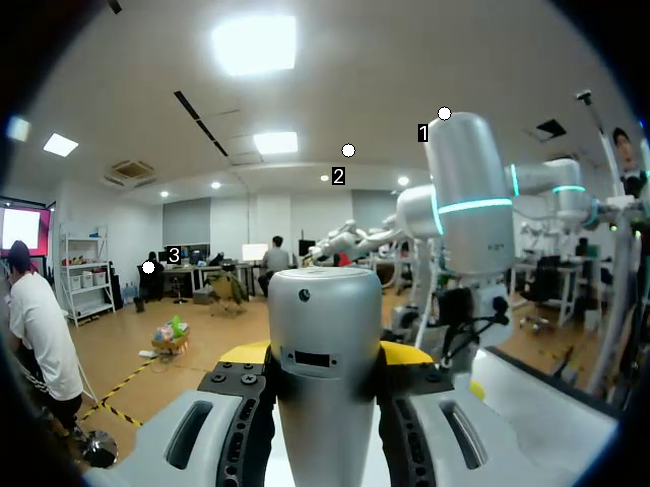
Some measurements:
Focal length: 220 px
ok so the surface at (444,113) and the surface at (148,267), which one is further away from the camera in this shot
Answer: The surface at (148,267).
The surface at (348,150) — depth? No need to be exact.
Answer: 3.2 metres.
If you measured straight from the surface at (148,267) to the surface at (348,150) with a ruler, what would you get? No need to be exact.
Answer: 4.9 metres.
